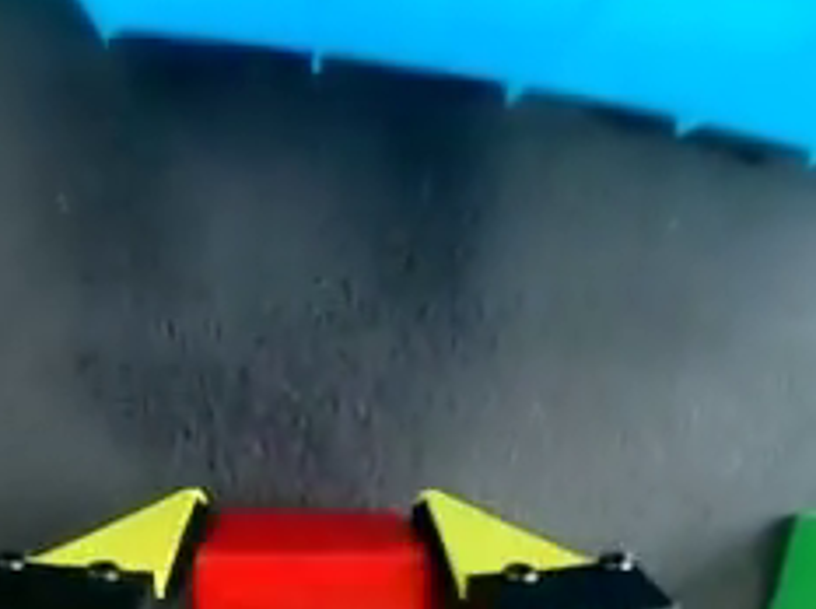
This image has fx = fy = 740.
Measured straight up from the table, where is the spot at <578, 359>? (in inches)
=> 0.0 inches
